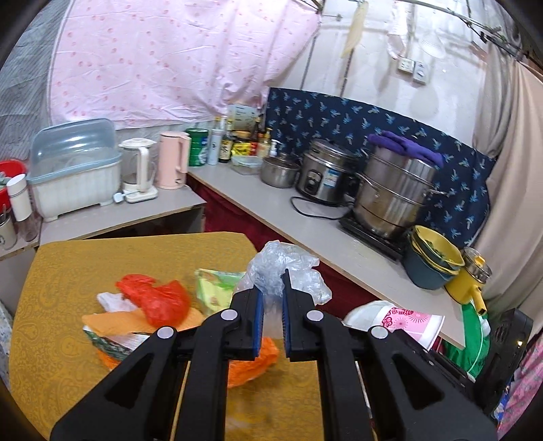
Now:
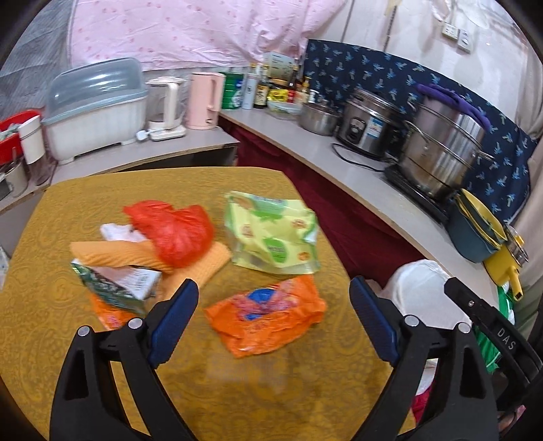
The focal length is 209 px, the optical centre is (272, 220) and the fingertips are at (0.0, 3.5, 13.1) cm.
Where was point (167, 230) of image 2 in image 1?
[154, 304]
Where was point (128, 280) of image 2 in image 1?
[131, 343]
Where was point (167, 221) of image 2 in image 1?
[153, 297]
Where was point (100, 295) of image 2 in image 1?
[109, 353]
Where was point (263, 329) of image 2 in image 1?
[231, 370]
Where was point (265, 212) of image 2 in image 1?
[227, 283]
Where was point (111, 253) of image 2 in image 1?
[118, 325]
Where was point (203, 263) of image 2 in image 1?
[183, 325]
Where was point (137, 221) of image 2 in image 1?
[129, 295]
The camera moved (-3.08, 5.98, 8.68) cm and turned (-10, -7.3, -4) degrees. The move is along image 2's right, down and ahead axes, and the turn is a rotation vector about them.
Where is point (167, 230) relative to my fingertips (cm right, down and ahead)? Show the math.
Match in image 1: (154, 304)
Lens distortion: too large to triangulate
Estimated depth: about 23.3 cm
Right of the camera: about -12.9 cm
Down from the camera: about 1.2 cm
From the fingertips = (right, down, depth) - fingertips = (-12.9, 1.2, 23.3) - (0.0, 3.5, 13.1) = (-12.9, -2.3, 10.2) cm
Between the fingers? no
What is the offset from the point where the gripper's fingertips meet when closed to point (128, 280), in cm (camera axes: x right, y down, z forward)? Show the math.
Match in image 1: (131, 343)
Lens distortion: too large to triangulate
Estimated depth: about 17.9 cm
Right of the camera: about -15.4 cm
Down from the camera: about 6.5 cm
From the fingertips = (right, down, depth) - fingertips = (-15.4, 6.5, 17.9) - (0.0, 3.5, 13.1) = (-15.4, 3.0, 4.8) cm
Between the fingers? no
